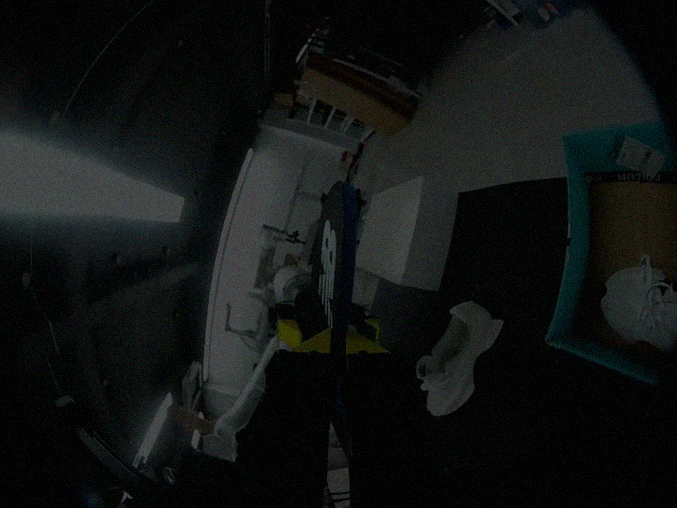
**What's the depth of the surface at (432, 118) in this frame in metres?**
2.3 metres.

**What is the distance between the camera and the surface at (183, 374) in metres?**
4.0 metres.

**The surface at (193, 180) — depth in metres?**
3.7 metres.

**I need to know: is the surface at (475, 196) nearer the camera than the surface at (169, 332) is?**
Yep.

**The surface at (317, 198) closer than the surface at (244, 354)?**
Yep.

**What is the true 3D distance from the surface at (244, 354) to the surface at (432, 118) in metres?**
6.1 metres.

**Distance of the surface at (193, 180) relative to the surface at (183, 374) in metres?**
4.7 metres.

